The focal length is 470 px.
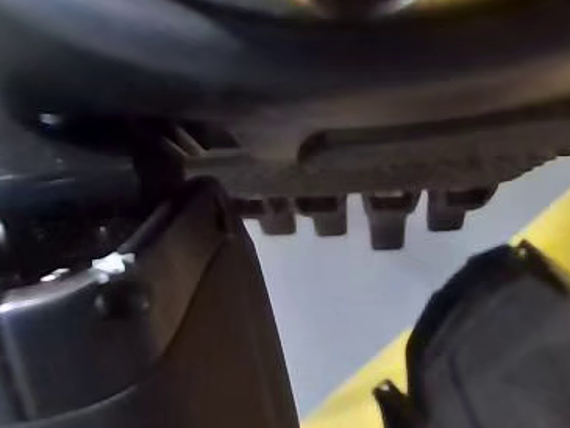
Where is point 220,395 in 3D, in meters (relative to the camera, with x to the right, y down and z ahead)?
(-0.009, 0.025, 0.064)

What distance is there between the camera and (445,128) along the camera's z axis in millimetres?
68

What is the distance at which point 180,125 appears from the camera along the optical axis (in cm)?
6.8

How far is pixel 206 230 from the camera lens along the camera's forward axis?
6.9 centimetres

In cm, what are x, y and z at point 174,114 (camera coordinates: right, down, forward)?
(-1.5, -1.3, 6.5)

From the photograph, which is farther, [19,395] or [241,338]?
[241,338]

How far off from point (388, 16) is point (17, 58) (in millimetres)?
44

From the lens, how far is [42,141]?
0.066m

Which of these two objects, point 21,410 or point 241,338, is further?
point 241,338

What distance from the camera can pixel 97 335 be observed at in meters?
0.051

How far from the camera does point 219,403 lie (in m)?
0.063

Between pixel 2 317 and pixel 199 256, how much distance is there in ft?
0.079

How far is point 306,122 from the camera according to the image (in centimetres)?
6.6

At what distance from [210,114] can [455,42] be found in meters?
0.031

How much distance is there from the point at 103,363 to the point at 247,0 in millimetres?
43

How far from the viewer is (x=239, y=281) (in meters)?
0.074

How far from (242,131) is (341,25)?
20 mm

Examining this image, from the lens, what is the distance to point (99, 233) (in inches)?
2.52

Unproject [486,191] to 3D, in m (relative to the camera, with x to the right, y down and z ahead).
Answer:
(0.043, -0.005, 0.099)

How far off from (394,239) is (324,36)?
0.077 m
